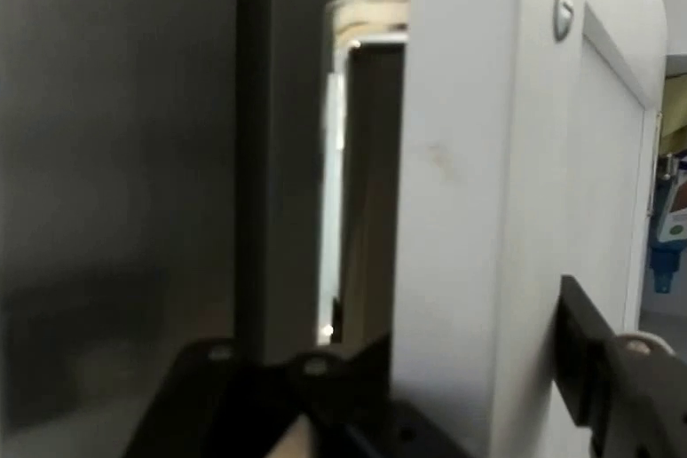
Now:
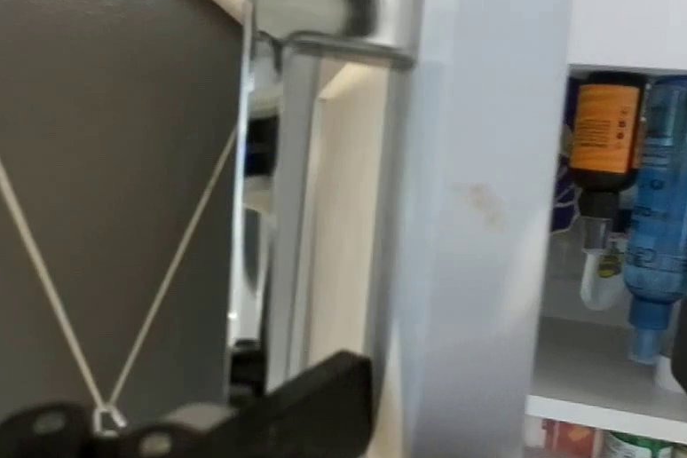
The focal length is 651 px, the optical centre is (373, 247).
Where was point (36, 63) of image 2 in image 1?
hidden
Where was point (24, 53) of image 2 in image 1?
hidden
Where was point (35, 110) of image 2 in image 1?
hidden
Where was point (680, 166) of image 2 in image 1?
out of view
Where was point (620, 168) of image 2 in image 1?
out of view
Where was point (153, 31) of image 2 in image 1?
hidden
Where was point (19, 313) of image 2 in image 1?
hidden
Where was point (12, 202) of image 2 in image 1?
hidden
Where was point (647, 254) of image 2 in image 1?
out of view
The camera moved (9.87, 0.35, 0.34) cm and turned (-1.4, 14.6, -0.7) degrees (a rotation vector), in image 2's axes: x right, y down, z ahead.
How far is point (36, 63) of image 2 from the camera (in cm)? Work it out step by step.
In image 1: hidden, so can't triangulate
Depth by eye ≈ 27.6 cm
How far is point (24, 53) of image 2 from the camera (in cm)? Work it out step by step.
In image 1: hidden, so can't triangulate
Depth by eye ≈ 27.0 cm
